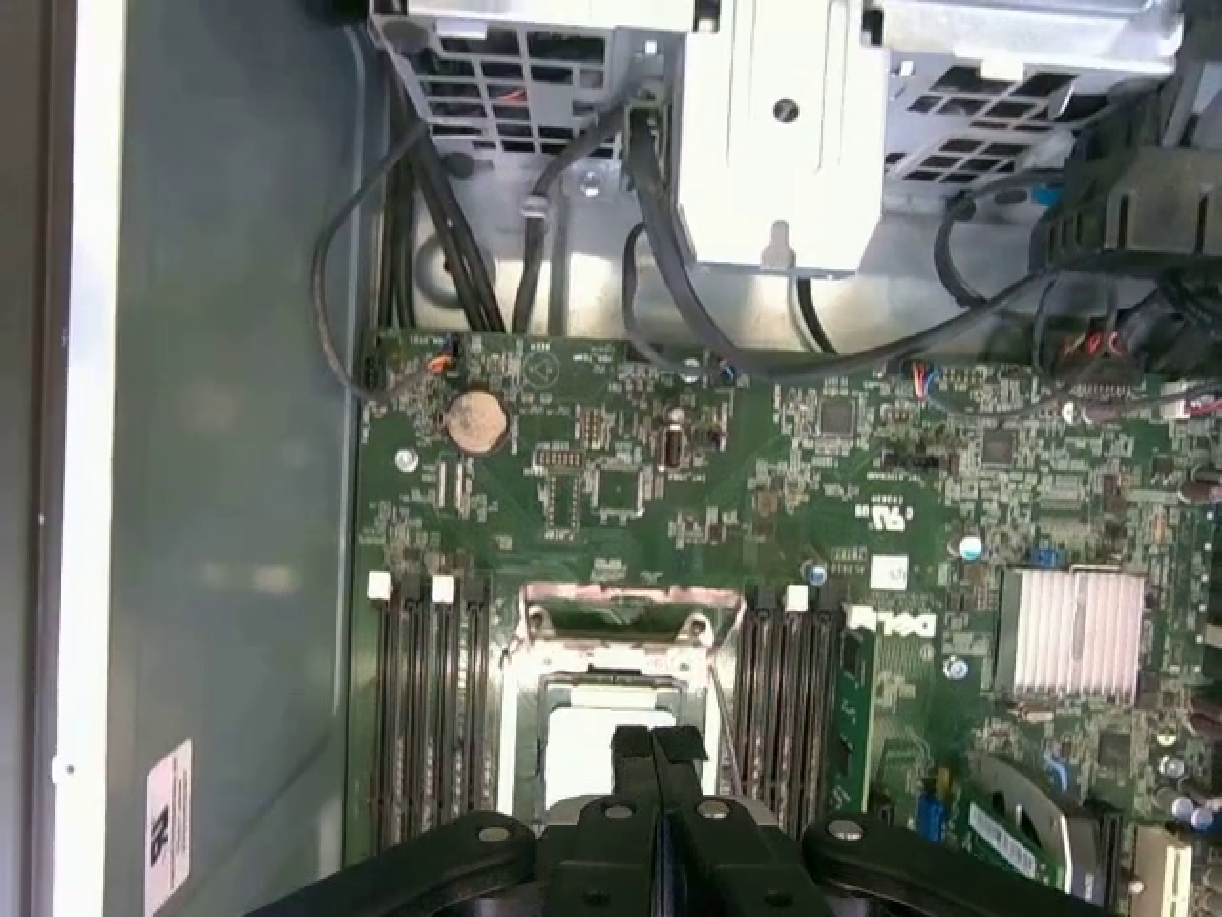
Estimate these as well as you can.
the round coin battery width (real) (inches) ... 0.8
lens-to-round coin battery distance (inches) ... 10.0
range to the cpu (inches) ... 10.2
